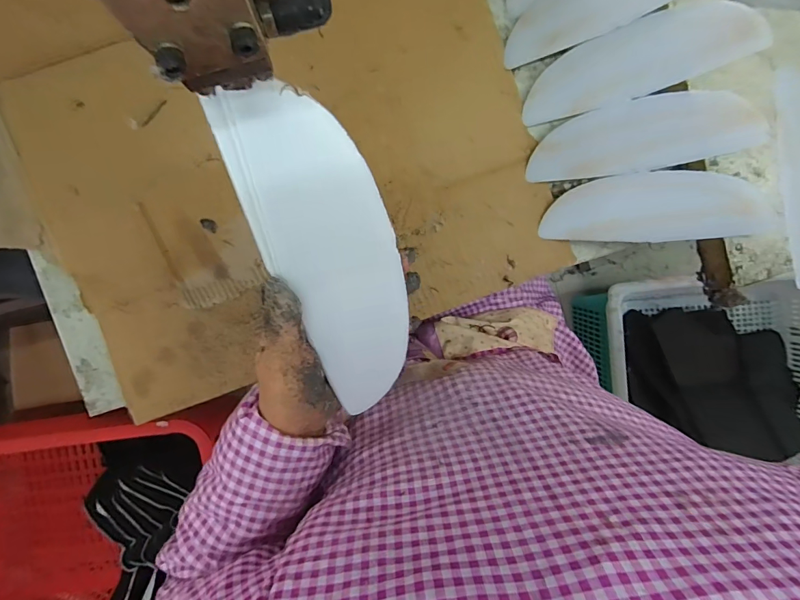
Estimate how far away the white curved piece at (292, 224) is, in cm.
25.8
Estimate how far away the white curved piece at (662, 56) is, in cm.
41.5
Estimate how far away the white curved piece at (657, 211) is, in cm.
43.1
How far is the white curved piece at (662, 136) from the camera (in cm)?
43.0
